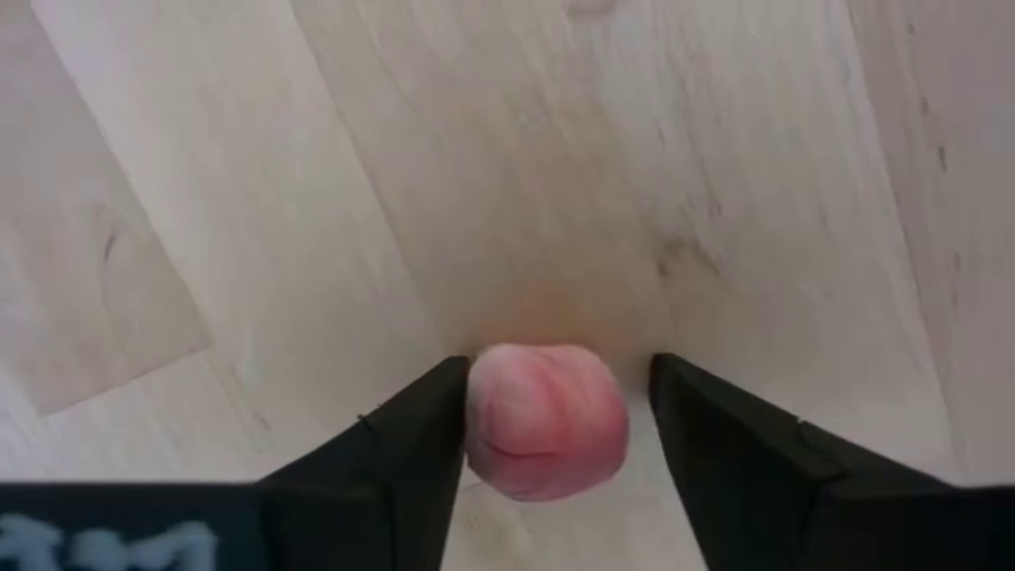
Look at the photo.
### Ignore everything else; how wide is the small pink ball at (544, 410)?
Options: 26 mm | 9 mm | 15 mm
26 mm

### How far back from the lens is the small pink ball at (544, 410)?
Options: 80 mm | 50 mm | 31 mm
80 mm

